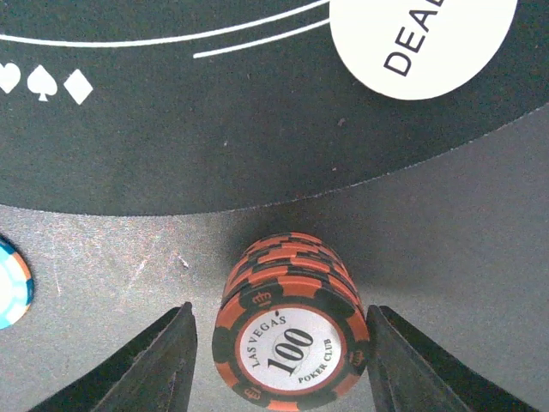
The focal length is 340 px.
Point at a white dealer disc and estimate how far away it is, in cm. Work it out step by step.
Pixel: (410, 49)
Opposite edges: (337, 50), (497, 50)
Size in the image = 497 - 337 = 160 px
True size ≈ 4.2 cm
Distance from the camera = focal length × true size / size in the image = 340 × 4.2 / 160 = 8.9 cm
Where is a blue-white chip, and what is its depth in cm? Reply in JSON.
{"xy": [15, 281], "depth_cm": 11.5}
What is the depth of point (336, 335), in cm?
8.2
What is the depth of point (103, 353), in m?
0.127
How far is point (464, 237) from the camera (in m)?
0.110
